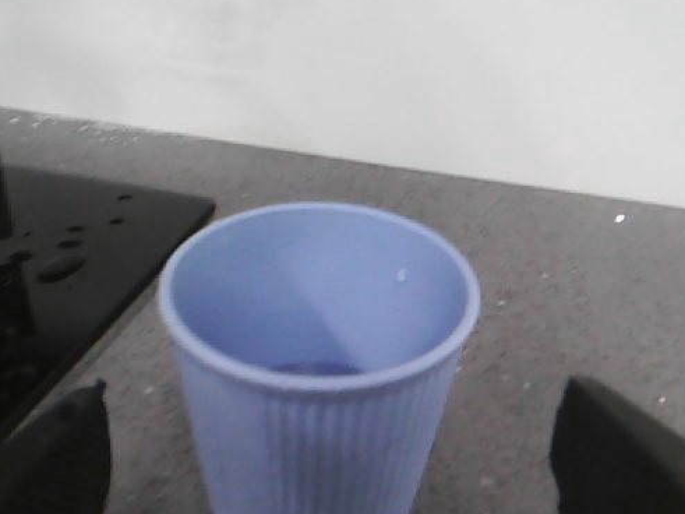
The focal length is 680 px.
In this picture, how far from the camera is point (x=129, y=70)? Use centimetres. about 50.1cm
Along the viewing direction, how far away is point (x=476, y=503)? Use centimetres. about 25.1cm
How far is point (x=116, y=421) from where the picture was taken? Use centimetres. about 27.5cm
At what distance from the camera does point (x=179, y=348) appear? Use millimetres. about 163mm
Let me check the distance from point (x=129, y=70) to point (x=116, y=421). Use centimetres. about 31.0cm
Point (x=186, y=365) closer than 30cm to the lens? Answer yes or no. yes
